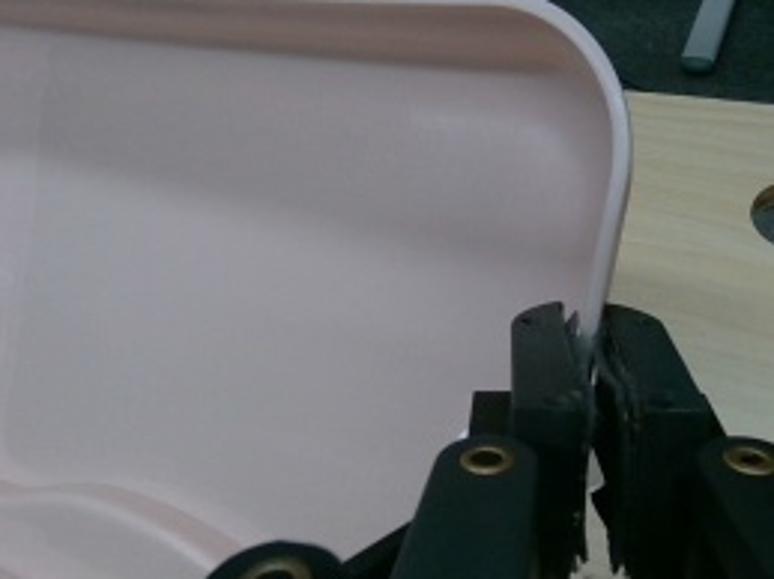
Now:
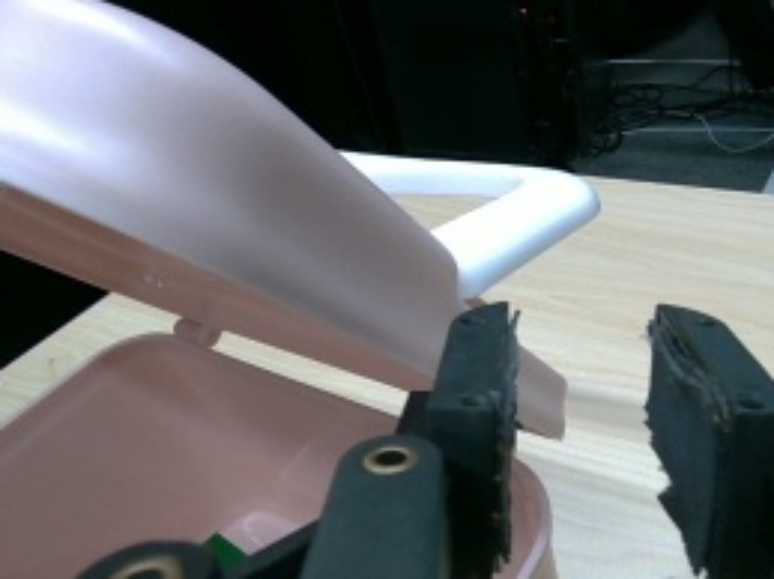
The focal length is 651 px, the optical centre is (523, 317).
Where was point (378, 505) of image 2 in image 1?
on the gripper
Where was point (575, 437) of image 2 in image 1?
hidden
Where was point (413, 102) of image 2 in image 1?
out of view
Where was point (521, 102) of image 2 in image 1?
out of view
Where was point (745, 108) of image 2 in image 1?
out of view
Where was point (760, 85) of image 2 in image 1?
out of view
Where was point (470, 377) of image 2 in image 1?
on the gripper
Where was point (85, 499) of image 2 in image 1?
out of view
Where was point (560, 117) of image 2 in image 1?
out of view
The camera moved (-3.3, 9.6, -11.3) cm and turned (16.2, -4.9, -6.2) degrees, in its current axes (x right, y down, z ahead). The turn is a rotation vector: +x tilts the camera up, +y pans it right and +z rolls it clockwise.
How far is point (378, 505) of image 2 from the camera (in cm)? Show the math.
In image 1: it moves with the camera, so can't triangulate
Depth by eye ≈ 5.8 cm
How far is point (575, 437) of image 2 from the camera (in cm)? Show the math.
In image 1: hidden, so can't triangulate
Depth by eye ≈ 36.1 cm
